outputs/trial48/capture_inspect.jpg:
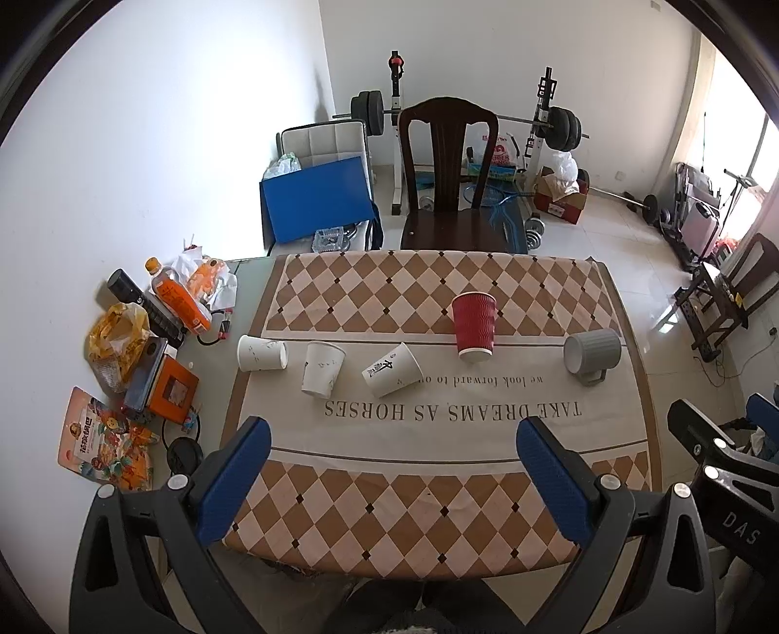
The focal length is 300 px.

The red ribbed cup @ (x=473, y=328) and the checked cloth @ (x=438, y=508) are 31.8 cm apart.
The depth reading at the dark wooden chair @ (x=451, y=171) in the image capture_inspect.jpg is 118.8 cm.
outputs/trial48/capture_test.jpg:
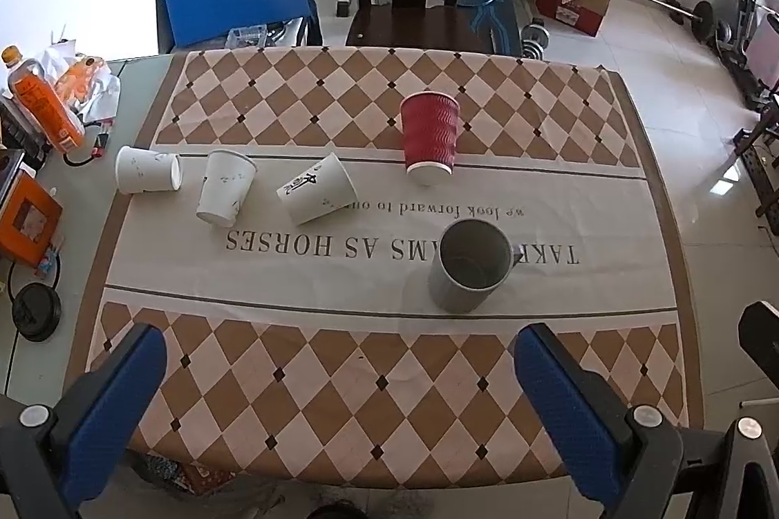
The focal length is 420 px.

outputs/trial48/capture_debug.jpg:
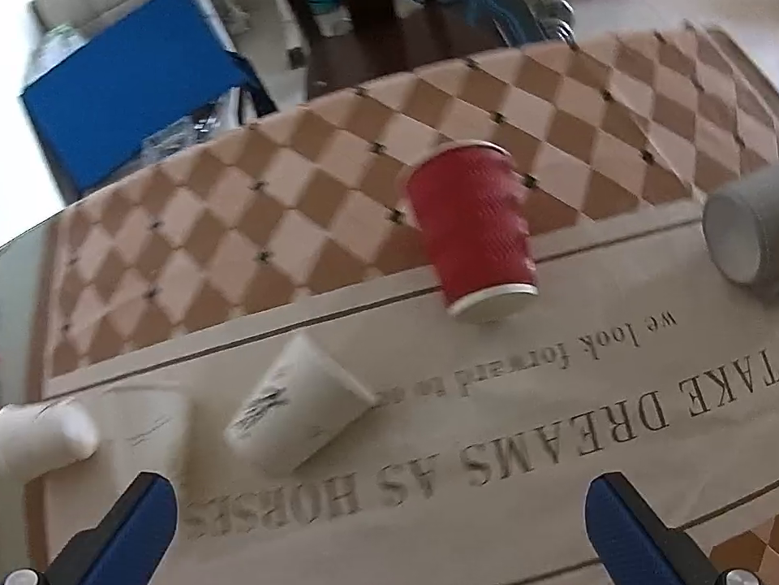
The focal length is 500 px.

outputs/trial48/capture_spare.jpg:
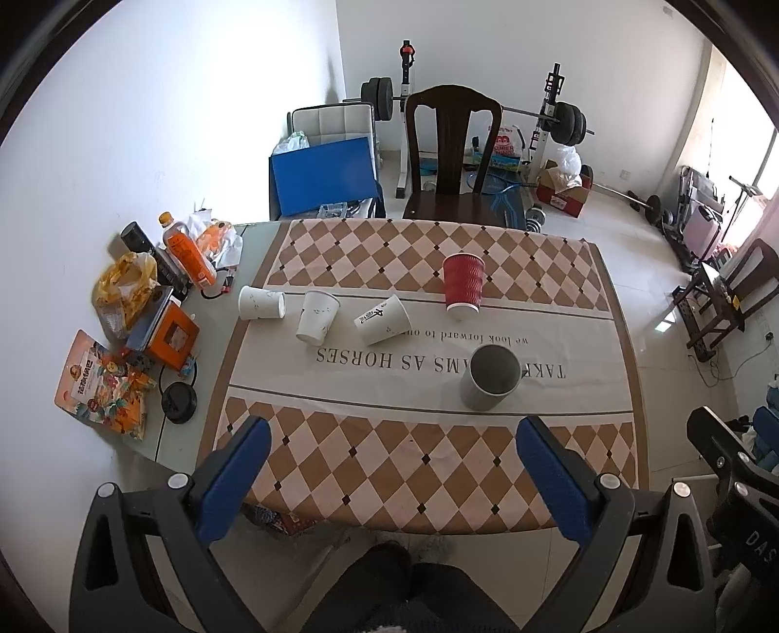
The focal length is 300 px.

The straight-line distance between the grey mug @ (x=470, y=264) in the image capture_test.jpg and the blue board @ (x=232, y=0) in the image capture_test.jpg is 111.5 cm.
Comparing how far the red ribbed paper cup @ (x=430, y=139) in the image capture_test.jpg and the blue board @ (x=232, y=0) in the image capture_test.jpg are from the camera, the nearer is the red ribbed paper cup.
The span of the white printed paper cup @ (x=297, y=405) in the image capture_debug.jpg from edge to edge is 6.6 cm.
